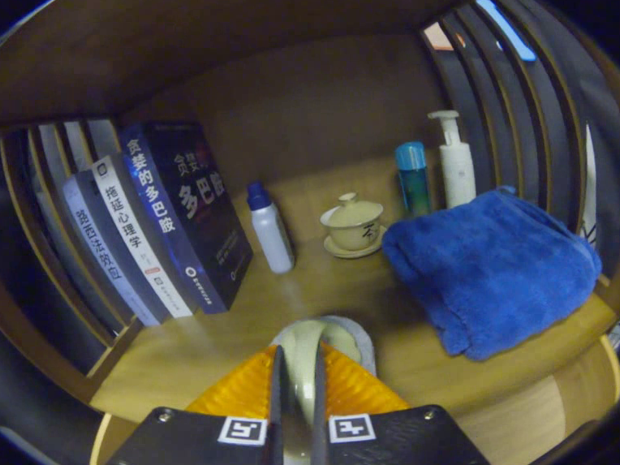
If you stretched a string from point (x=106, y=135) straight to point (x=96, y=247), how long would it be? Report lengths in centimetres.
~22.8 cm
camera-to-point (x=106, y=135) minus camera-to-point (x=360, y=309)? Report lengths in centimetres.
~6.3 cm
Which is further into the scene, point (x=458, y=331) or point (x=96, y=247)?
point (x=96, y=247)
Report the point-to-point distance between point (x=360, y=309) and point (x=458, y=331). Report lengths in centimetres.
~11.1 cm
So is point (x=389, y=333) further from the camera than 8 cm, would you say? (Y/N)
Y
What's the distance to point (x=484, y=144) from the camera position? Report lengths in centimetres.
~28.9 cm
